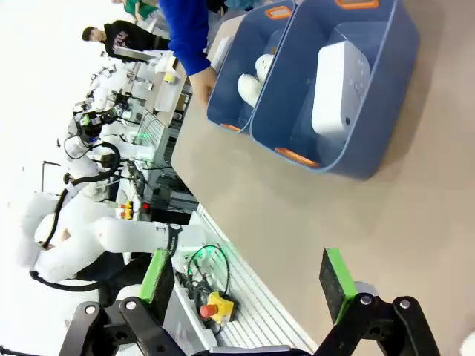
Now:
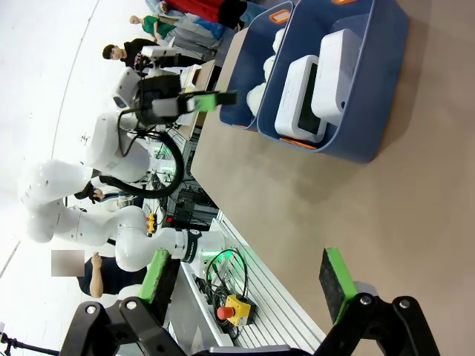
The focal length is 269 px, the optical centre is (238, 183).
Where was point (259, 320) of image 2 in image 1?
[242, 317]
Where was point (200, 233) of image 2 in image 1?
[181, 227]
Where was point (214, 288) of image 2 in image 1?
[195, 284]
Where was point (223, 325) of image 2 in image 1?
[206, 321]
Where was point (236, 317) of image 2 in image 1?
[219, 314]
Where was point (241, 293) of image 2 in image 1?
[223, 289]
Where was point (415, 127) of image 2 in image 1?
[417, 149]
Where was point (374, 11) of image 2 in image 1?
[389, 27]
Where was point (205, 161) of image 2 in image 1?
[188, 155]
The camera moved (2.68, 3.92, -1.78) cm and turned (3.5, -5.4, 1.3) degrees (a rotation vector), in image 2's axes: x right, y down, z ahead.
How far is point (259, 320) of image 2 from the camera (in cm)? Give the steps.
Same point in image 1: (242, 317)
Lens distortion: too large to triangulate
Estimated depth: about 70.9 cm
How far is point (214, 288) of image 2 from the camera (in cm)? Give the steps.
Same point in image 1: (195, 284)
Lens distortion: too large to triangulate
Estimated depth: about 94.5 cm
